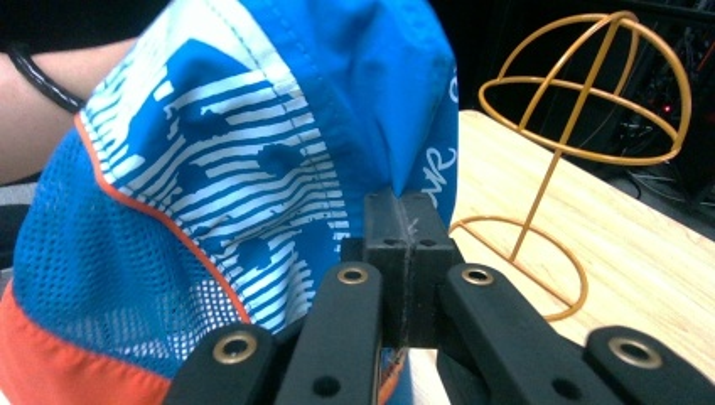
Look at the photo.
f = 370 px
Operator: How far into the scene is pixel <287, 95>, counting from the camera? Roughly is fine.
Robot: approx. 115mm
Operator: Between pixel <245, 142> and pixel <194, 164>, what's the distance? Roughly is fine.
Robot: approx. 15mm
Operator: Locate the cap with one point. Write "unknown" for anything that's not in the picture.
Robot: <253, 169>
